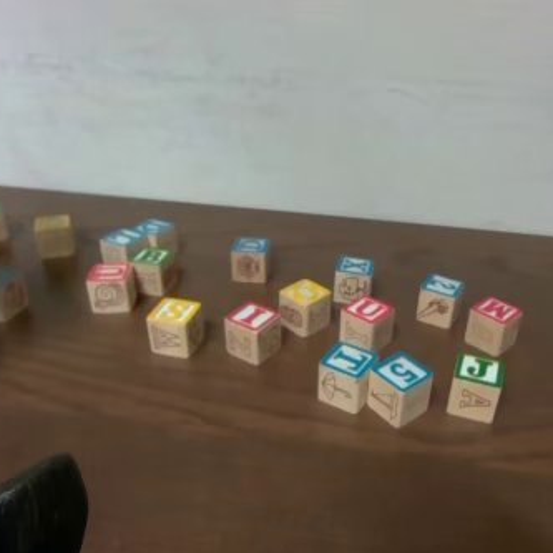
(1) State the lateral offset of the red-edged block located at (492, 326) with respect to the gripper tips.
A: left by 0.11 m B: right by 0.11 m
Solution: B: right by 0.11 m
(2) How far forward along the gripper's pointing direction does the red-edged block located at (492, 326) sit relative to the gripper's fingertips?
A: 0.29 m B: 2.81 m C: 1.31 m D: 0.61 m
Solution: A: 0.29 m
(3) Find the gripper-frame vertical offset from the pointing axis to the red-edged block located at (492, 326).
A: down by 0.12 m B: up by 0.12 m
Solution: A: down by 0.12 m
